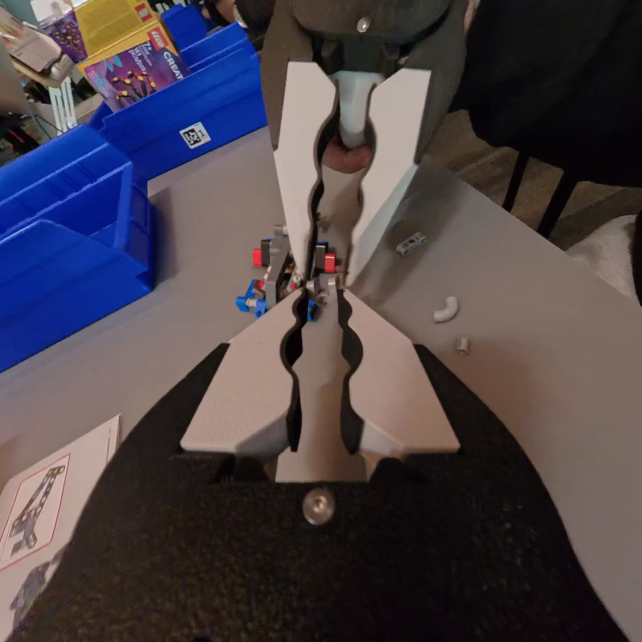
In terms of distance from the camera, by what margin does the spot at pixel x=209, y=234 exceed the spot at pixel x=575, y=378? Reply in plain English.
Relative to the spot at pixel x=575, y=378, the spot at pixel x=209, y=234 is further back by 16.8 centimetres.
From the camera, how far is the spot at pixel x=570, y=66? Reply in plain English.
From where the picture was taken, the spot at pixel x=570, y=66 is about 17.4 centimetres away.
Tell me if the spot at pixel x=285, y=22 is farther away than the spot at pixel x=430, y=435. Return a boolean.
True
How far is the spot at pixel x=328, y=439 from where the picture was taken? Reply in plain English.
In camera coordinates, the spot at pixel x=328, y=439 has a depth of 16.2 centimetres.
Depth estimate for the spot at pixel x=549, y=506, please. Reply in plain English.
The distance between the camera and the spot at pixel x=549, y=506 comes out to 5.4 centimetres.
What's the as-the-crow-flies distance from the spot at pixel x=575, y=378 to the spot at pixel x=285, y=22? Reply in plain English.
The distance separating the spot at pixel x=575, y=378 and the spot at pixel x=285, y=22 is roughly 22.8 centimetres.
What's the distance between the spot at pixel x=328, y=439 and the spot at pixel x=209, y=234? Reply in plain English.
The spot at pixel x=209, y=234 lies at a distance from the spot at pixel x=328, y=439 of about 26.1 centimetres.
